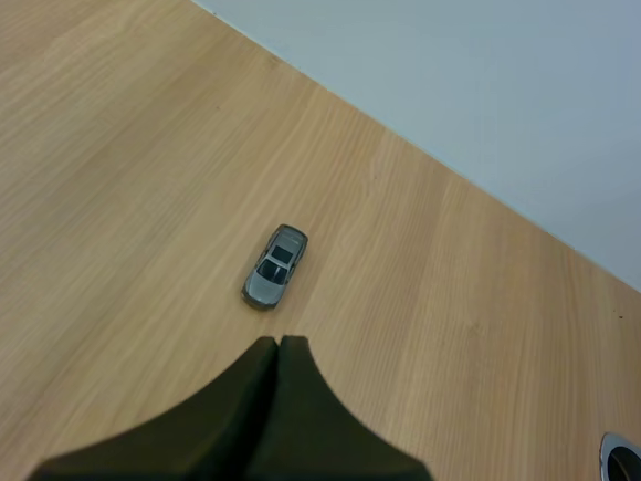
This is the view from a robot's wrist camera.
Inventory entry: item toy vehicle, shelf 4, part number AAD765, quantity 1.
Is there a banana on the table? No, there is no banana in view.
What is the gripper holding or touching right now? The gripper doesn't appear to be holding anything.
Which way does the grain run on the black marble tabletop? It's light wood, not black marble.
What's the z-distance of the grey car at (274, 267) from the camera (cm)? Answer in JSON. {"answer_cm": 29.6}
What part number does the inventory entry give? AAD765
